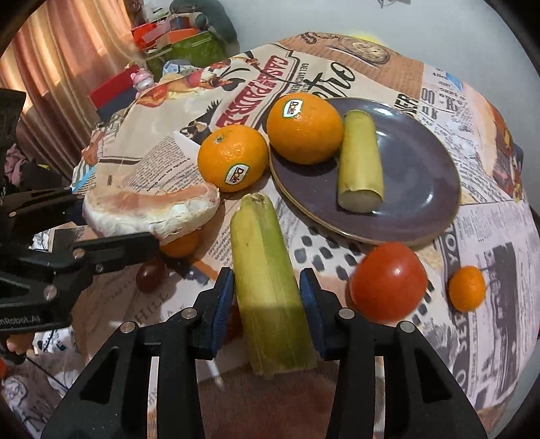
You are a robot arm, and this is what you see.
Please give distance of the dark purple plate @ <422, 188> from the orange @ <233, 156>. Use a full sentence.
The straight-line distance between the dark purple plate @ <422, 188> and the orange @ <233, 156> is 169 mm.

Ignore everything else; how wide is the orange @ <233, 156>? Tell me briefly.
The orange @ <233, 156> has a width of 59 mm.

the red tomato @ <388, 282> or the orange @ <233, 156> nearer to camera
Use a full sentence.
The nearer to the camera, of the red tomato @ <388, 282> and the orange @ <233, 156>, is the red tomato.

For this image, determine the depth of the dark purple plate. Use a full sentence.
Looking through the camera, the dark purple plate is about 149 mm away.

